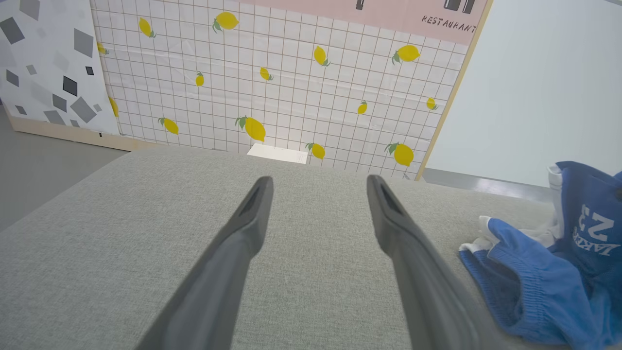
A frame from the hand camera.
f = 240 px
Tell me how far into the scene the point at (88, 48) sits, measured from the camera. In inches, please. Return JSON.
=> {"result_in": 31.9}
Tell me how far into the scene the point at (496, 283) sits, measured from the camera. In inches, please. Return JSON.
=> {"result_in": 8.9}
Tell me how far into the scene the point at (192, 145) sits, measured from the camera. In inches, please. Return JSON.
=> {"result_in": 38.4}
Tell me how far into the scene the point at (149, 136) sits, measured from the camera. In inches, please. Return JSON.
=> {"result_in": 38.7}
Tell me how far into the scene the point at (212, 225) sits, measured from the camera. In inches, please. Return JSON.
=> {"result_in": 10.8}
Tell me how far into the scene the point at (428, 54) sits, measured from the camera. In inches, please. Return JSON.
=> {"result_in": 29.8}
